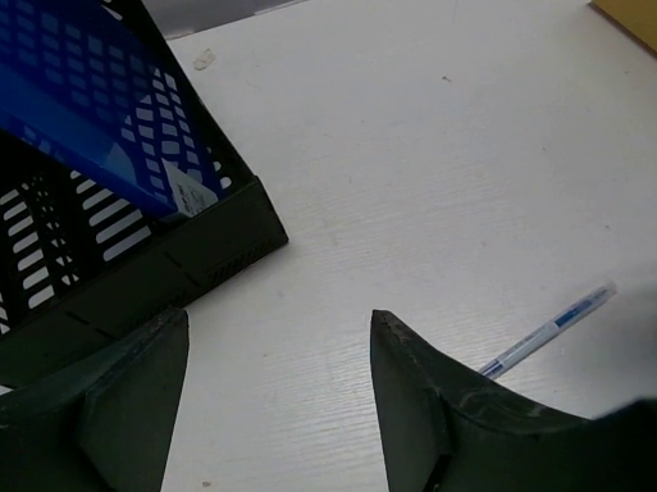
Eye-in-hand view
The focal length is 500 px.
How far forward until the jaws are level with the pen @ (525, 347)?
Something like 9.6 centimetres.

